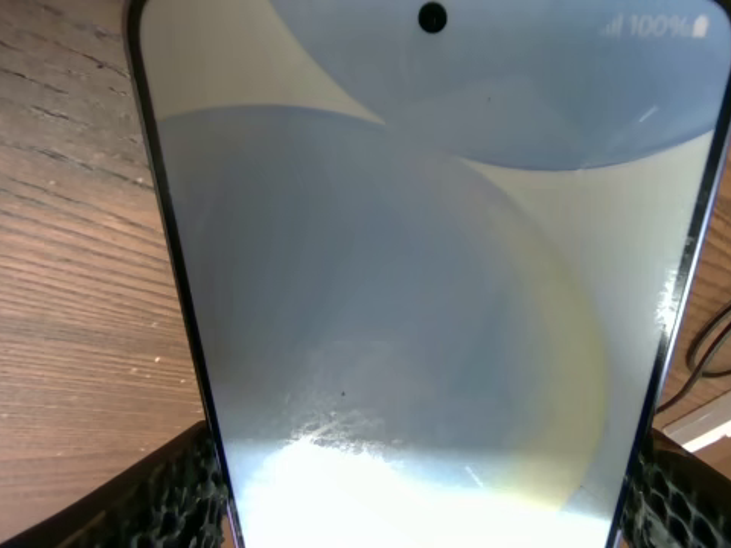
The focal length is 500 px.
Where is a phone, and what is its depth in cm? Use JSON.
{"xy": [439, 160], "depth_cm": 6.5}
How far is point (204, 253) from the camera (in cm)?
7.1
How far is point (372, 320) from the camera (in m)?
0.07
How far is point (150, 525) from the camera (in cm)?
6.8
